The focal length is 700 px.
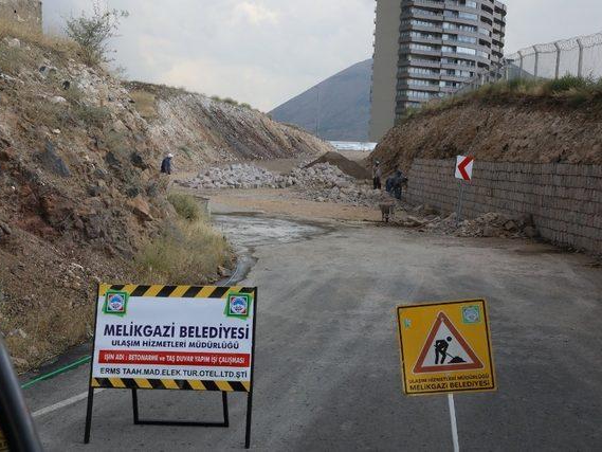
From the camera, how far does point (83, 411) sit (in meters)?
6.20

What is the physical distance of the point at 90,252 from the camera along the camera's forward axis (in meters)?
11.4

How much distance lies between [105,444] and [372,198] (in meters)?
36.6

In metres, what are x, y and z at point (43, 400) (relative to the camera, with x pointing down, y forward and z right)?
(1.61, 6.45, -2.37)

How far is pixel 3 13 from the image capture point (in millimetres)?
19205

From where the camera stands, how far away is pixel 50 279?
32.4ft

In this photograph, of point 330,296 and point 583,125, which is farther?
point 583,125

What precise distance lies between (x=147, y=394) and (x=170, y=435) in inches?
46.3

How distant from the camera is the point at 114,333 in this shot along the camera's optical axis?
573 cm

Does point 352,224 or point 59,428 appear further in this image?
point 352,224

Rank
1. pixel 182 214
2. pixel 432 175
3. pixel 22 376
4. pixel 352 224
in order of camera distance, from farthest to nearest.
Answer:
1. pixel 432 175
2. pixel 352 224
3. pixel 182 214
4. pixel 22 376

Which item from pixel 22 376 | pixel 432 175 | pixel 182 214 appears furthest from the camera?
pixel 432 175

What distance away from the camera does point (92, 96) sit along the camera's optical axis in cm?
1615

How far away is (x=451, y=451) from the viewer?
5.54 meters

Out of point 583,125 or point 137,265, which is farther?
point 583,125

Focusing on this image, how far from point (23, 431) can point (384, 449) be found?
4444 millimetres

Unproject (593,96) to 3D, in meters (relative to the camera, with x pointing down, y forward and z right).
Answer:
(-4.37, 23.99, 9.88)

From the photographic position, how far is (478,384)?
5.45m

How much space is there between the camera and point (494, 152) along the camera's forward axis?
29363 mm

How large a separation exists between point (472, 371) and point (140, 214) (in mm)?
9597

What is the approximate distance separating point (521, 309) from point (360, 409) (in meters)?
5.74

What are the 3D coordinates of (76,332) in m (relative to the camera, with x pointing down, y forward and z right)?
(1.32, 8.64, -2.77)

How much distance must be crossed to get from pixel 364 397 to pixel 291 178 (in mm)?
44405
